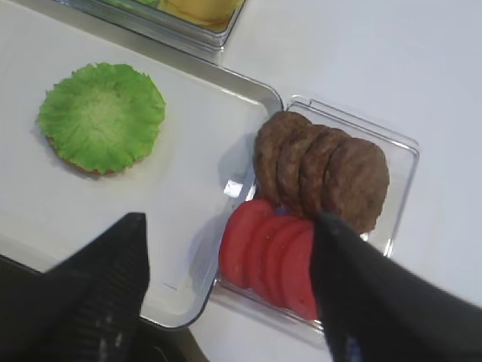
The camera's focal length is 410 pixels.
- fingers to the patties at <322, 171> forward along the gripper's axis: 9.0 in.
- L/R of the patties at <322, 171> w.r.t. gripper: Right.
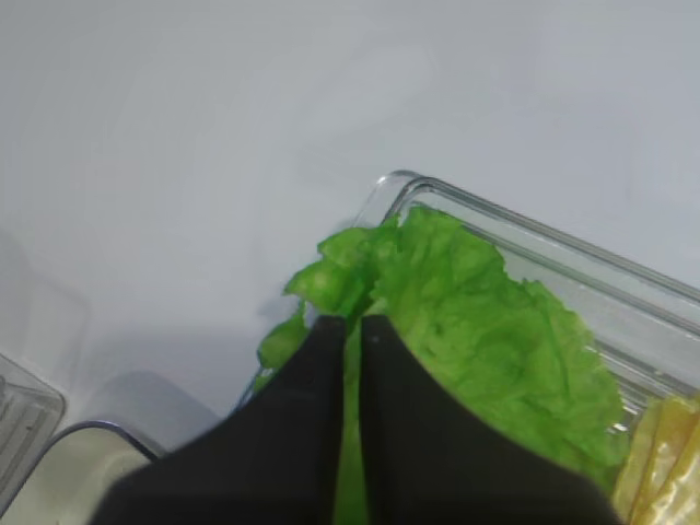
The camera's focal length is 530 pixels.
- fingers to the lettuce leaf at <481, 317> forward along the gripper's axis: 2.1 in.
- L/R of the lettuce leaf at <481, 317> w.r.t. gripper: Right.
